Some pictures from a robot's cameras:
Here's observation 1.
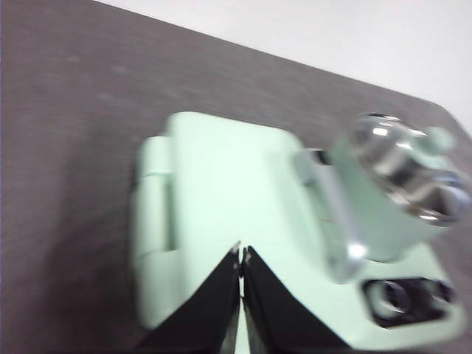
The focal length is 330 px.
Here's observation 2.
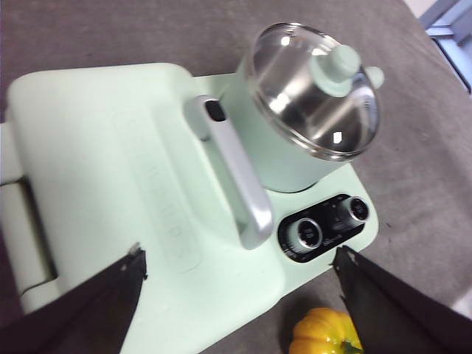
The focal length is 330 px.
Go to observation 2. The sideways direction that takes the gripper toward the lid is right.
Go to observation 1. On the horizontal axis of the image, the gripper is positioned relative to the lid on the left.
